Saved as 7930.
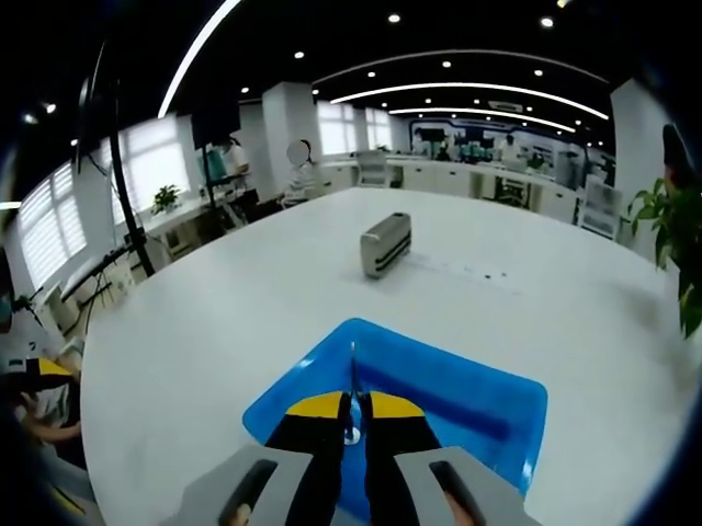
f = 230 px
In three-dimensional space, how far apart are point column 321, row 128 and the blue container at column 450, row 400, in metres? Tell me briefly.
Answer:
About 5.71 m, straight-line.
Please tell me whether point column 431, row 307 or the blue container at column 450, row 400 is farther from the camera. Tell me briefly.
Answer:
That's point column 431, row 307.
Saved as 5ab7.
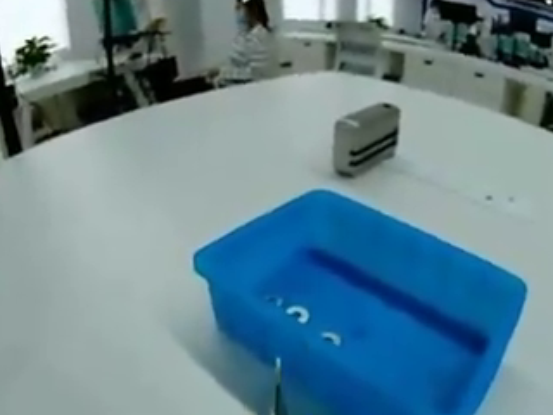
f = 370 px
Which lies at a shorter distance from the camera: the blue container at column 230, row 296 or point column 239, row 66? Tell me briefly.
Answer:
The blue container at column 230, row 296 is the nearer one.
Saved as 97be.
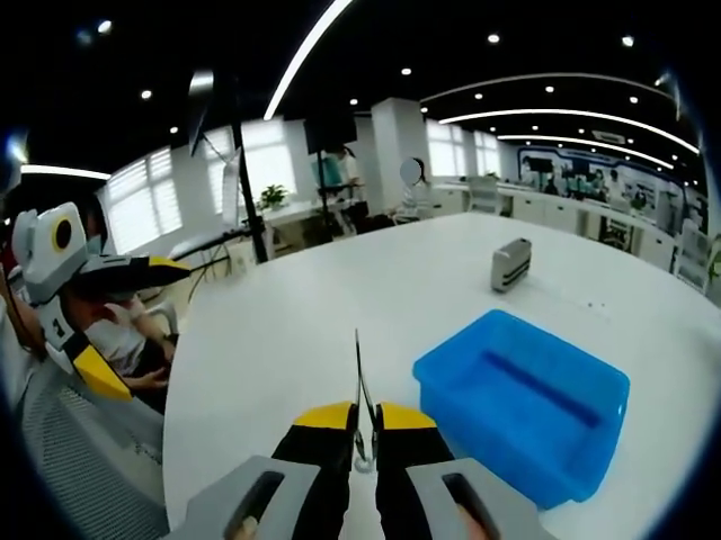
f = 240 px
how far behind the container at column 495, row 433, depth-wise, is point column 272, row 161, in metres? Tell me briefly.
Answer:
By about 3.49 m.
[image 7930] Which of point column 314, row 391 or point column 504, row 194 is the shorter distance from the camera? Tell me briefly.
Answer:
Point column 314, row 391 sits closer.
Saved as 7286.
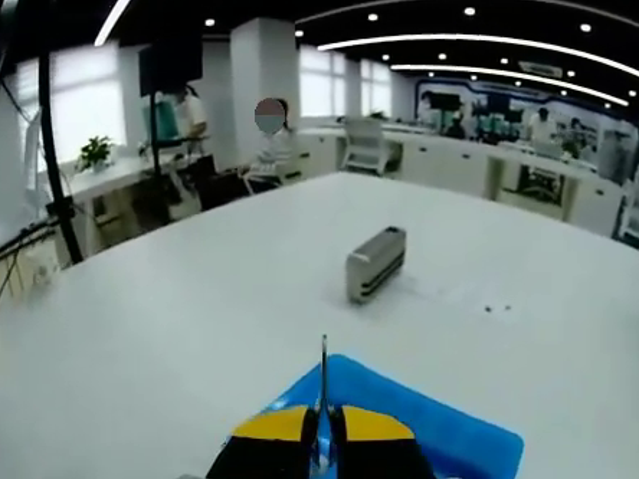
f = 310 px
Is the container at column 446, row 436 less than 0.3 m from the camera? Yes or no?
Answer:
Yes
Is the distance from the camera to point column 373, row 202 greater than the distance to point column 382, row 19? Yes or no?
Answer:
No
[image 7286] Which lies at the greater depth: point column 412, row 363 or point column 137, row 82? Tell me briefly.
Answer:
The more distant is point column 137, row 82.
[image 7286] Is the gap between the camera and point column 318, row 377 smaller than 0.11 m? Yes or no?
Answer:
No
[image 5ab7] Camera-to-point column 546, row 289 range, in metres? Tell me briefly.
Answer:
Approximately 0.24 m.
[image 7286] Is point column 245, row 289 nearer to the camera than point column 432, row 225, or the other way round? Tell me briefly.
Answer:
Closer: point column 245, row 289
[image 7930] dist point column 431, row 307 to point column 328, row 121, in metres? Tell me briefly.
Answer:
It comes to 5.80 m.
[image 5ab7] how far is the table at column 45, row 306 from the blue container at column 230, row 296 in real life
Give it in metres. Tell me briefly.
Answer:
0.16 m
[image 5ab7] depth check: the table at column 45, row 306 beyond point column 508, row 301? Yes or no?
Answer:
Yes
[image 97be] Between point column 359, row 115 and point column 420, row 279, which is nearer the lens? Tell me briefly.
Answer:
It's point column 420, row 279.
